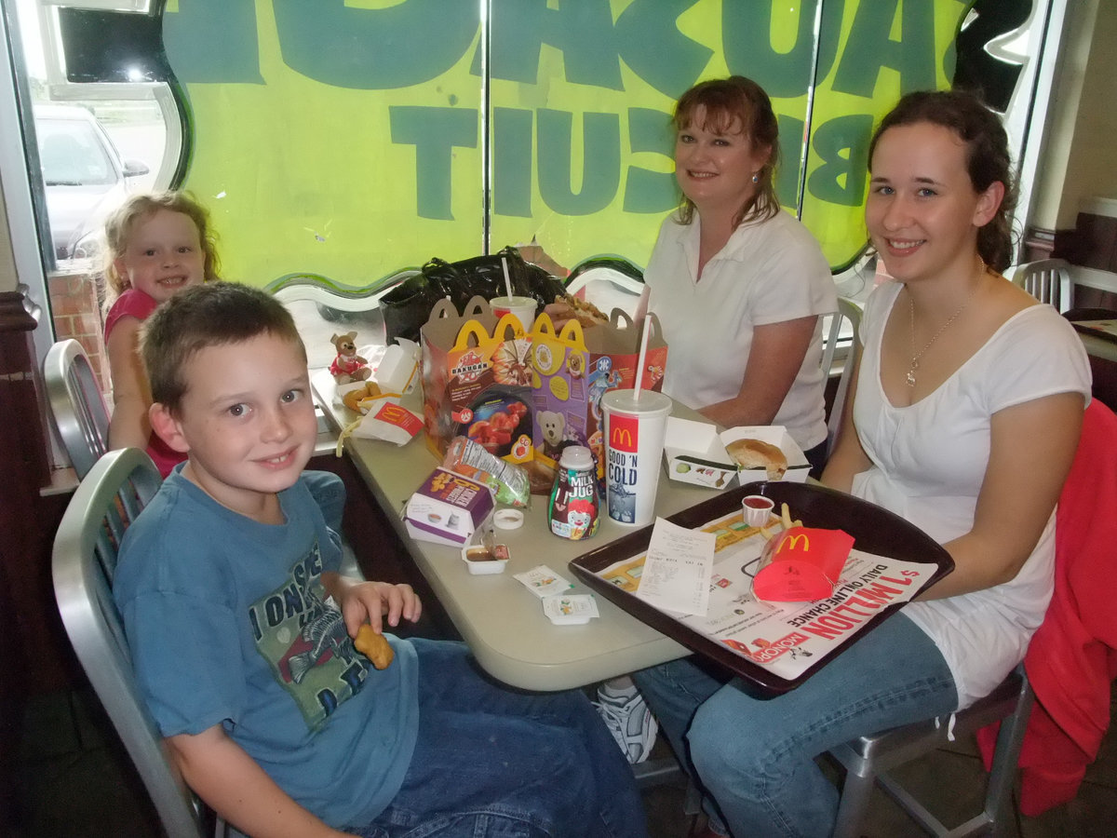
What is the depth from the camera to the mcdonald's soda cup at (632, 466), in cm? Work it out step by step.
Edge pixels: (636, 391), (636, 526)
Actual size across the view ≈ 19.3 cm
Size in pixels = 526 - 391 = 135 px
Focal length ≈ 820 px
Depth = focal length * actual size / size in pixels = 820 * 19.3 / 135 = 117.2 cm
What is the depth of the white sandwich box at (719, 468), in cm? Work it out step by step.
Edge pixels: (664, 451), (810, 465)
Actual size across the view ≈ 24.6 cm
Size in pixels = sqrt((810 - 664)^2 + (465 - 451)^2) = 147 px
Depth = focal length * actual size / size in pixels = 820 * 24.6 / 147 = 137.2 cm
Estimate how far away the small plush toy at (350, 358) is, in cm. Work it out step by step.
Edge pixels: (351, 331), (351, 383)
Actual size across the view ≈ 11.7 cm
Size in pixels = 383 - 331 = 52 px
Depth = focal length * actual size / size in pixels = 820 * 11.7 / 52 = 184.5 cm
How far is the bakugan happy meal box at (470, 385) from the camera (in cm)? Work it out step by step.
Edge pixels: (477, 295), (477, 442)
Actual size across the view ≈ 24.4 cm
Size in pixels = 442 - 295 = 147 px
Depth = focal length * actual size / size in pixels = 820 * 24.4 / 147 = 136.1 cm
